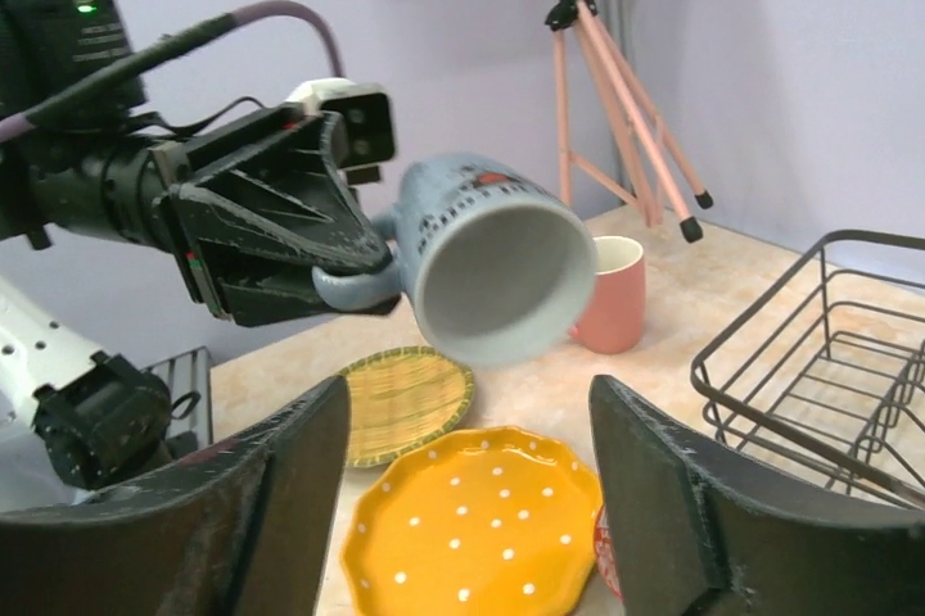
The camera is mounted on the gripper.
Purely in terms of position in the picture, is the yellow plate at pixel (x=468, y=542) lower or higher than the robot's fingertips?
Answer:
lower
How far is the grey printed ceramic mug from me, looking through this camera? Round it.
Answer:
20 cm
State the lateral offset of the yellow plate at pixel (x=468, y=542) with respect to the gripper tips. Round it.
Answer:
left 1 cm
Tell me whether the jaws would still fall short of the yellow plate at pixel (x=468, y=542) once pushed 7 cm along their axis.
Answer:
no
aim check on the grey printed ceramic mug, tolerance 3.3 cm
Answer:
yes
